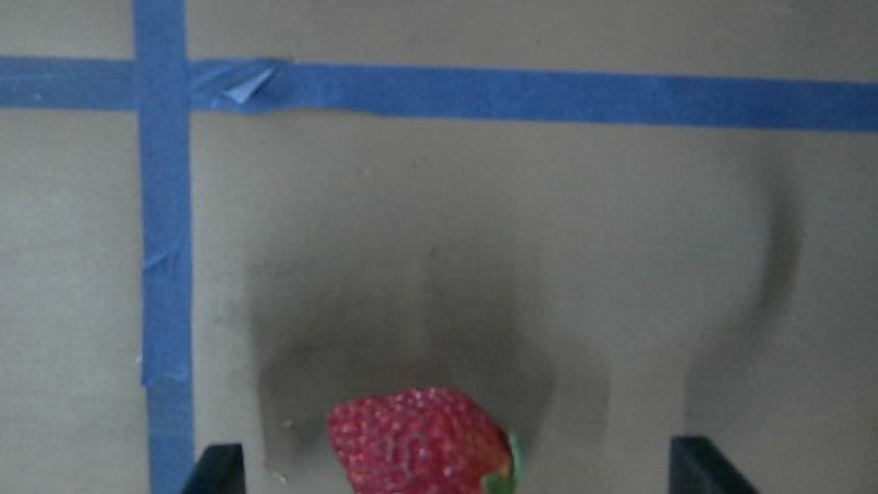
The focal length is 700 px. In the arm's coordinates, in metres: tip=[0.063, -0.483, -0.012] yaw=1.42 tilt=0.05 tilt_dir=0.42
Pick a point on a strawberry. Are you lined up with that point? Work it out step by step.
Strawberry: pixel (432, 469)
Where the gripper would land: (452, 456)
Gap right in the picture ≈ -0.006 m
Gap up in the picture ≈ 0.013 m
Picture right, in the arm's axes = (cos(yaw), sin(yaw)) = (cos(1.42), sin(1.42)) = (0.150, 0.989)
Picture up, in the arm's axes = (-sin(yaw), cos(yaw)) = (-0.989, 0.150)
Move = gap right × picture right + gap up × picture up = -0.006 × (0.150, 0.989) + 0.013 × (-0.989, 0.150) = (-0.014, -0.004) m
Target = tip + move = (0.063, -0.483) + (-0.014, -0.004) = (0.049, -0.487) m
Length of the move = √((-0.014)² + (-0.004)²) = 0.015 m
Lined up (within 0.02 m)? 0.015 < 0.02, so yes
